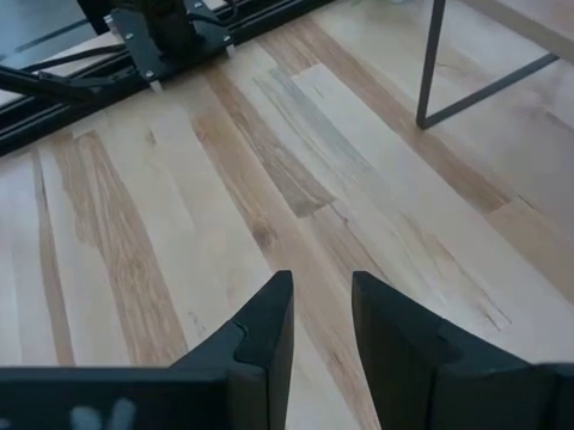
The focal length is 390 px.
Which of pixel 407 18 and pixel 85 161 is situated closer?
pixel 85 161

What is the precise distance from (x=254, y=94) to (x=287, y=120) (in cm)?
6.3

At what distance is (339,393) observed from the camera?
0.886 ft

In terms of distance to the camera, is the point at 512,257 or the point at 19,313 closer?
the point at 512,257

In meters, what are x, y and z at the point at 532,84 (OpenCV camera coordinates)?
(0.251, -0.134, 0.396)

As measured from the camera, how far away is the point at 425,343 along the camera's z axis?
0.066 metres

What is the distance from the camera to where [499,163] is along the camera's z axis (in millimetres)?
351

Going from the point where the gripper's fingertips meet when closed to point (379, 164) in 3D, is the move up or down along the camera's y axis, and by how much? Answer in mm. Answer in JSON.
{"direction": "up", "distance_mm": 68}

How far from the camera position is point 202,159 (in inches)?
16.35

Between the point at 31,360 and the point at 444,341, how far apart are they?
36.5 centimetres

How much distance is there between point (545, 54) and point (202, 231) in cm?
40.7

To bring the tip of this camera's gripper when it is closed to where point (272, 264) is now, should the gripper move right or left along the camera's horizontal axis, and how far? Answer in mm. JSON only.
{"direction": "left", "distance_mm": 23}

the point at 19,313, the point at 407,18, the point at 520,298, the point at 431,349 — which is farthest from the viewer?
the point at 407,18

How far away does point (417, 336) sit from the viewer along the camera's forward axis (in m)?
0.068

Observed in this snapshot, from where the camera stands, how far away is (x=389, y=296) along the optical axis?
0.287ft

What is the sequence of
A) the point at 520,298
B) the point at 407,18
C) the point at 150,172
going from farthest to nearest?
1. the point at 407,18
2. the point at 150,172
3. the point at 520,298

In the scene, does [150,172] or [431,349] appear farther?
[150,172]

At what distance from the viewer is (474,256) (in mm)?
308

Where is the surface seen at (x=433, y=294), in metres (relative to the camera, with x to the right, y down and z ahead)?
(0.112, 0.061, 0.297)

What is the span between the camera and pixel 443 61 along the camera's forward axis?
1.430 ft

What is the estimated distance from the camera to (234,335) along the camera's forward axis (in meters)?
0.068

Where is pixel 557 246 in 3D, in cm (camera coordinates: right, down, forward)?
(21.0, 2.5, 30.1)

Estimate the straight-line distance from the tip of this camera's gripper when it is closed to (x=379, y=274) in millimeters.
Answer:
215

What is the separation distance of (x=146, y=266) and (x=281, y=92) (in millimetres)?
247

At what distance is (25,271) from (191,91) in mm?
273

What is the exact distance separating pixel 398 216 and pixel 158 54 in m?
0.363

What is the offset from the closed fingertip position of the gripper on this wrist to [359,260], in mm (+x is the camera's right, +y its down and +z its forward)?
(50, 19, 213)
